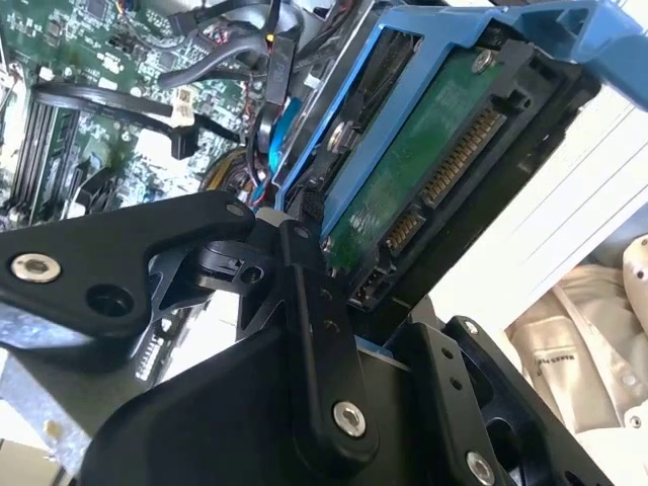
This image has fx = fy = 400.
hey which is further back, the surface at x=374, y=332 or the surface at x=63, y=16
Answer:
surface at x=63, y=16
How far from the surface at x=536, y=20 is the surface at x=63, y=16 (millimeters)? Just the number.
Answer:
353
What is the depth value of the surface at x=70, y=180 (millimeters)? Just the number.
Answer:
364
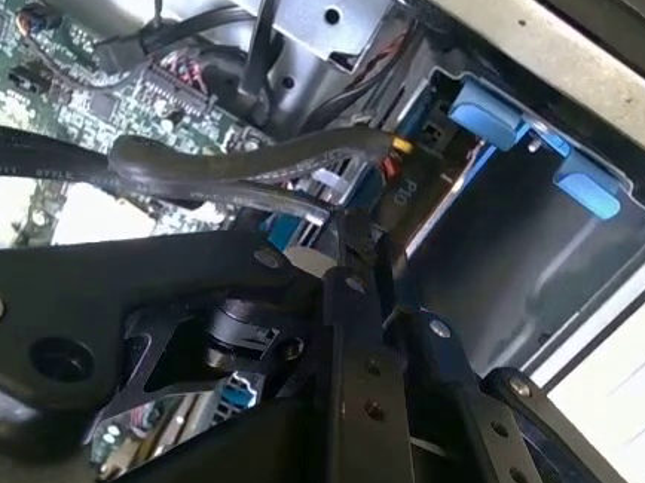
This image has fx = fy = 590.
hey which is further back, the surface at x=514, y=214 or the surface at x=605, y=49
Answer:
surface at x=514, y=214
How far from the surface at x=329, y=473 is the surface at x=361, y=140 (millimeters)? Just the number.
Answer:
91
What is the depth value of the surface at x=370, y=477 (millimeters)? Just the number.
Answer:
69
